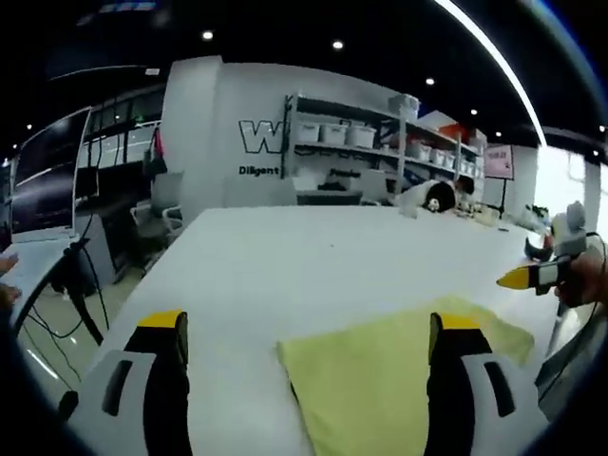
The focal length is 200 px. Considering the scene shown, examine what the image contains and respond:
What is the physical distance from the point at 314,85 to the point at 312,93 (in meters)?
0.147

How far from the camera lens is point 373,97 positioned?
8.955 feet

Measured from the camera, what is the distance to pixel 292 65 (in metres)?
2.223

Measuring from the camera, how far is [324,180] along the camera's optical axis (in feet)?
8.418

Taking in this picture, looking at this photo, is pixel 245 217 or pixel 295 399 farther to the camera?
pixel 245 217

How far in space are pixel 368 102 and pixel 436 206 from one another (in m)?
2.431

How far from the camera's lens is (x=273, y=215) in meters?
0.888

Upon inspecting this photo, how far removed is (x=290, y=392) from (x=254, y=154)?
2.679m

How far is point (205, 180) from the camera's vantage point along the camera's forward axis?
2.255m

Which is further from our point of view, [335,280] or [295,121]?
[295,121]

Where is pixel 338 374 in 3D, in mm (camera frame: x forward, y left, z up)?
(181, -34, -165)

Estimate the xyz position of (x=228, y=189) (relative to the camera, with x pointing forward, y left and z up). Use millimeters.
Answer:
(1077, 458, 218)

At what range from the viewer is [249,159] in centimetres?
247.5

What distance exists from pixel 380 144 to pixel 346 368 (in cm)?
334.7

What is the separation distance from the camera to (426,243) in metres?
0.611

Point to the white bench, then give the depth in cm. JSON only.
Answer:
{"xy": [284, 256], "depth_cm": 49.3}

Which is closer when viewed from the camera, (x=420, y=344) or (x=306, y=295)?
(x=420, y=344)

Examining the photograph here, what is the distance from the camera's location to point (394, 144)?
2.714m
